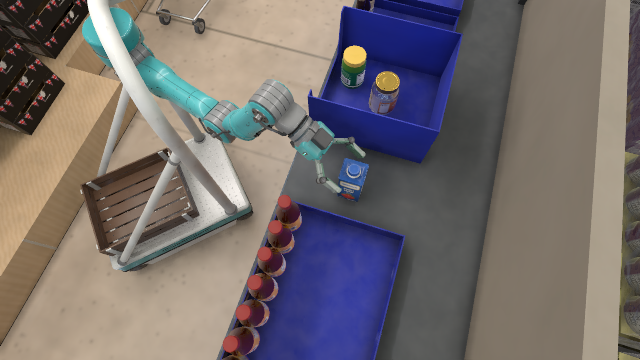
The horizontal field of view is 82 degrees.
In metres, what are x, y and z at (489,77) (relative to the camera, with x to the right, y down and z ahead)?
(0.481, -0.291, 1.038)

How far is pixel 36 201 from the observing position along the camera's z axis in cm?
210.6

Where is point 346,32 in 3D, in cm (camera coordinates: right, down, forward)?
(7.2, -40.1, 99.5)

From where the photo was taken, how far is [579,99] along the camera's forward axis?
62.8cm

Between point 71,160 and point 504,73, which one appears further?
point 71,160

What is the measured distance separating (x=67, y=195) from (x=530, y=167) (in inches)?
97.55

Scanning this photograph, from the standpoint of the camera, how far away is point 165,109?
2.642 m

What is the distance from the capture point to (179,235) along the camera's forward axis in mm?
2065

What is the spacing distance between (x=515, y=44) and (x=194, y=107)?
3.188 ft

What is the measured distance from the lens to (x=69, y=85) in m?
2.390

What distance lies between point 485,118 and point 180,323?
196.4 centimetres

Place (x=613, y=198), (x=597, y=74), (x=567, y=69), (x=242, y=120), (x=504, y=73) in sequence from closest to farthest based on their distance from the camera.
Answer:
(x=613, y=198), (x=597, y=74), (x=567, y=69), (x=242, y=120), (x=504, y=73)

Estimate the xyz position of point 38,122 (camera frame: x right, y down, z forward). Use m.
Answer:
(-1.754, -0.358, 2.283)

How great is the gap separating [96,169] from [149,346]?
1.181 m

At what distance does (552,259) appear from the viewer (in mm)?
565

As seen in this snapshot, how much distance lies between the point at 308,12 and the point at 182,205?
1.854 m

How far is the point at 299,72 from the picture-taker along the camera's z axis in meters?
2.743

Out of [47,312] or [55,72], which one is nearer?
[47,312]

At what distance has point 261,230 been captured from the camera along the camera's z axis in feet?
7.594

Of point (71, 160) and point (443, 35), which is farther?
point (71, 160)

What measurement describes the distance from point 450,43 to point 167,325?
2077 mm

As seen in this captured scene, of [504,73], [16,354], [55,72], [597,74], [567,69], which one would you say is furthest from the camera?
[55,72]

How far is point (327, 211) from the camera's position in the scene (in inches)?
33.51
